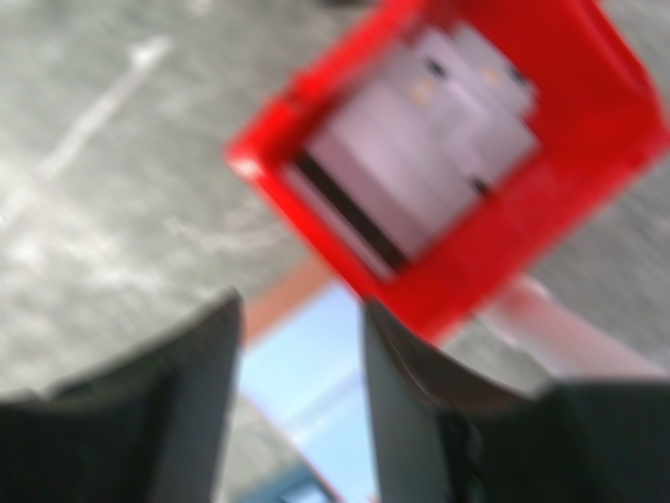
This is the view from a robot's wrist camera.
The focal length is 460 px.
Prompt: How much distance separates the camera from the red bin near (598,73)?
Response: 22.1 cm.

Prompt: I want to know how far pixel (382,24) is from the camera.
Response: 17.0 cm.

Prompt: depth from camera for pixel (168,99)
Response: 24.0 cm.

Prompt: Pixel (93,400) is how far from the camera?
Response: 6.3 cm.

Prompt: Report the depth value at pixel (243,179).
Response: 25.2 cm.

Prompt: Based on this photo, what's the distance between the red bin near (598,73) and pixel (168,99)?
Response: 21.7 cm.

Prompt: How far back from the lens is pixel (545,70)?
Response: 24.0 cm.

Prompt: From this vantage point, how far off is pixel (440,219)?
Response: 25.8 cm.

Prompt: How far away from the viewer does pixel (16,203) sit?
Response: 24.3 cm.

